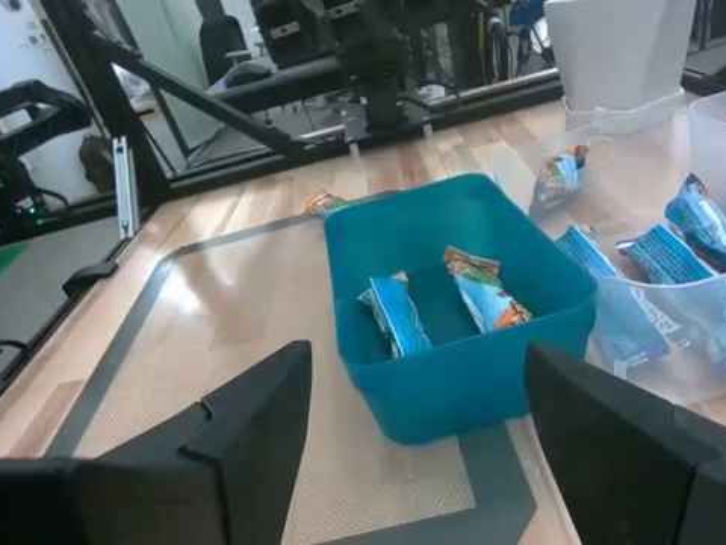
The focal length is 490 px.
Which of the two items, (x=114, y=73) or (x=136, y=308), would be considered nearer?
(x=136, y=308)

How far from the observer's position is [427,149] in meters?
0.65

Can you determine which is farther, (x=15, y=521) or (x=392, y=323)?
(x=392, y=323)

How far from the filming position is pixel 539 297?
299 millimetres

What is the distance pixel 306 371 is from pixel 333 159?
25.41 inches

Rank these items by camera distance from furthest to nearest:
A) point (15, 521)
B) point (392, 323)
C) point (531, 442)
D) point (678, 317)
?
point (392, 323) > point (531, 442) > point (678, 317) > point (15, 521)

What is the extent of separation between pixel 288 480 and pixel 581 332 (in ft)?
0.58

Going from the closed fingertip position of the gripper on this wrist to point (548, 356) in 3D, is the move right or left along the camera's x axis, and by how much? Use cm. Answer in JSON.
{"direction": "right", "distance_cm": 2.4}

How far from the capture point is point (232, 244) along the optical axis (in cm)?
55.8

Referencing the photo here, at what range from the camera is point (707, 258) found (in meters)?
0.29

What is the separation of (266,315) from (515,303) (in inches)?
8.14

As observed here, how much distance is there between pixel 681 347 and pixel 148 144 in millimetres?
703

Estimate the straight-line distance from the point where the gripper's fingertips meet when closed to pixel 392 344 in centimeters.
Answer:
20.6

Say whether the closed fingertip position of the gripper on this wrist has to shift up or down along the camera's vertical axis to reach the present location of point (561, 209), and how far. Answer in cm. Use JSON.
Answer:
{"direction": "up", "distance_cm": 7.4}

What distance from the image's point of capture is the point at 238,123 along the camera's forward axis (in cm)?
72.6

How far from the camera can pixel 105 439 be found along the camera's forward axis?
32.9 centimetres

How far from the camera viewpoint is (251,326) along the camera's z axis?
1.328 feet

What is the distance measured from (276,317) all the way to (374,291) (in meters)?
0.10

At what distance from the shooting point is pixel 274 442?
0.08m

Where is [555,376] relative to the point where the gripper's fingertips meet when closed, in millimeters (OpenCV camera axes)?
(23, 0, -18)

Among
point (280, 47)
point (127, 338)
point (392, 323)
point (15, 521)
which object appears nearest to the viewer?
point (15, 521)

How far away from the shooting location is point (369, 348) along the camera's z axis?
31.7 centimetres

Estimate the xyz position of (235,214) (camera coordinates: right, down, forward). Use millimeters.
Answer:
(-164, -74, 634)

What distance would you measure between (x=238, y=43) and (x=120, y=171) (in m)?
3.48

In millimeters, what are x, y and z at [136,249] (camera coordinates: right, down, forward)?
(-284, -29, 622)

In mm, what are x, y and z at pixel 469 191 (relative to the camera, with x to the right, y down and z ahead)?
(81, -61, 374)

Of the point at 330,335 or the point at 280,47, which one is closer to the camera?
the point at 330,335
